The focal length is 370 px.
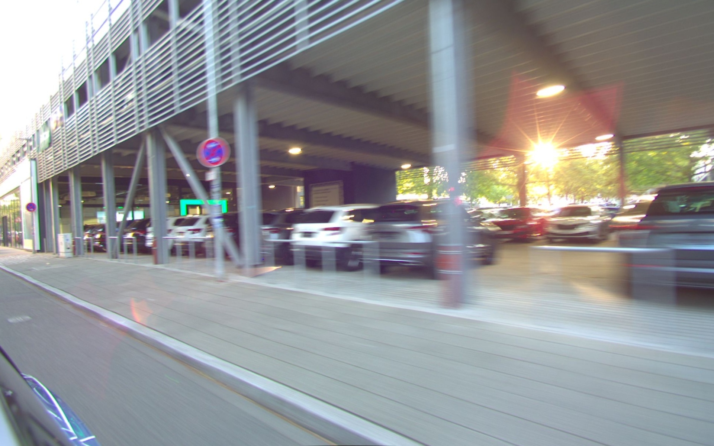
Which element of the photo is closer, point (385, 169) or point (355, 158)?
point (355, 158)

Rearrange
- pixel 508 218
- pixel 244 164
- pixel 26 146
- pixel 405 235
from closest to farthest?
pixel 405 235, pixel 244 164, pixel 508 218, pixel 26 146

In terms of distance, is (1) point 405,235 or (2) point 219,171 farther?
(2) point 219,171

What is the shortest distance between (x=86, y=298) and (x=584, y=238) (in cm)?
1534

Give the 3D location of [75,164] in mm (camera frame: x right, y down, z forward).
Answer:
(-14102, -2865, 18951)

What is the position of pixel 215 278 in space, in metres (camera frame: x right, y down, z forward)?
(-3.09, 1.26, 8.45)

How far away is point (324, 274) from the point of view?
8629 millimetres

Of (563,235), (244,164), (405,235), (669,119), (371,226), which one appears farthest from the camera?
(669,119)

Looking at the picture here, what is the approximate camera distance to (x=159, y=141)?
477 inches

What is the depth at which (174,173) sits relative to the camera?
27911 millimetres

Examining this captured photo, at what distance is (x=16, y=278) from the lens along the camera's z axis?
11.9 meters

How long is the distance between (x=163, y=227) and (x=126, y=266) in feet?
5.89

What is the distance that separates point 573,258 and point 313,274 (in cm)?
688

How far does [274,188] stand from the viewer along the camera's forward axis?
37.9 metres

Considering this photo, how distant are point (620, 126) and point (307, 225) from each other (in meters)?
17.8

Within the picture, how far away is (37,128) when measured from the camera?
76.6 feet

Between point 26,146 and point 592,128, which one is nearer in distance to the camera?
point 592,128

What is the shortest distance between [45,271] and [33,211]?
1420cm

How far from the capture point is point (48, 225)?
2397 cm

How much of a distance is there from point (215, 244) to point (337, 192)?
16.7m

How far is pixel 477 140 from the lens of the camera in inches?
737

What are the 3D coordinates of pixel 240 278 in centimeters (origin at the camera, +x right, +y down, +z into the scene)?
(-256, 128, 855)

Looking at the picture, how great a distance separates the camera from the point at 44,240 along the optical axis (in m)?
24.1
